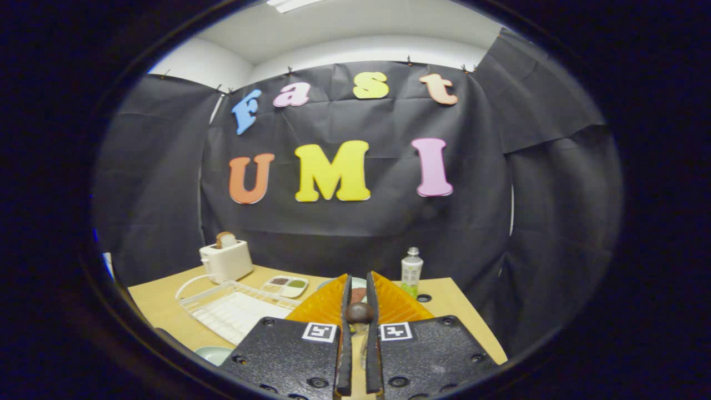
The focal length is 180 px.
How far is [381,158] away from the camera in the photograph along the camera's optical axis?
767 mm

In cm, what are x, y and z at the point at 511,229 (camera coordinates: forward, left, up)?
(64.6, -76.0, -14.6)

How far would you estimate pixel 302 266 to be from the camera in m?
0.802

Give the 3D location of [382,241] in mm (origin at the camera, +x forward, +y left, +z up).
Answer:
(769, -95, -189)

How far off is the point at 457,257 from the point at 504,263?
31.0 centimetres

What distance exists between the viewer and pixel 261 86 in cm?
80.3

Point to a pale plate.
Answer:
(214, 354)

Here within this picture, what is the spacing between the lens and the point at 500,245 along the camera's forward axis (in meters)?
0.679

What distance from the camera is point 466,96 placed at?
673mm

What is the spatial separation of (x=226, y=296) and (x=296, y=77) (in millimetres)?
1351

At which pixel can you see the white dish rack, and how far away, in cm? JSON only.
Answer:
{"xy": [235, 308], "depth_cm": 34.0}

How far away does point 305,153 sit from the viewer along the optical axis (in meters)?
0.799

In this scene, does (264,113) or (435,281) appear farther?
(264,113)

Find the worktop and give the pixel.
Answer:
(166, 305)

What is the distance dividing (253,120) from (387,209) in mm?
969

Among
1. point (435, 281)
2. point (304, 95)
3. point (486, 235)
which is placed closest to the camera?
point (435, 281)

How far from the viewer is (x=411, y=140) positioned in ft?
2.477

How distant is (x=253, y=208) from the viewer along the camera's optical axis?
32.26 inches

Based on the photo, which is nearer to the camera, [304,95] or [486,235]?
[486,235]

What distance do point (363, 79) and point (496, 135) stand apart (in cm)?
80.6
